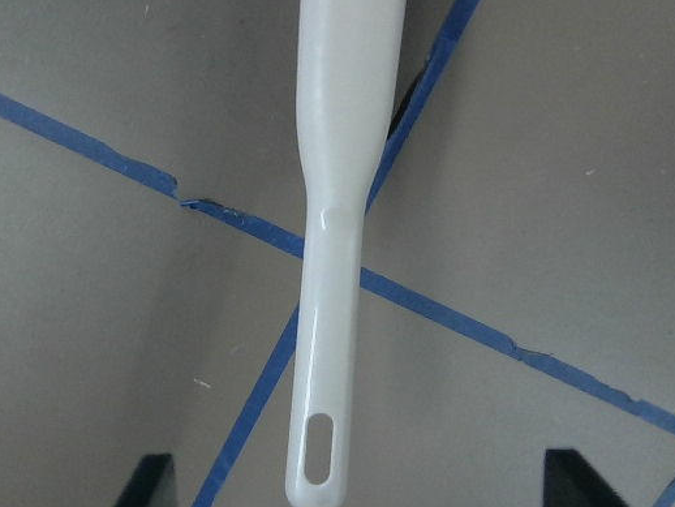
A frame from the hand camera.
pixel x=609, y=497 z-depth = 123 mm
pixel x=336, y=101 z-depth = 228 mm
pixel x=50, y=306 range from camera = 302 mm
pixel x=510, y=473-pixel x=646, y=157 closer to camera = Pixel x=646, y=157
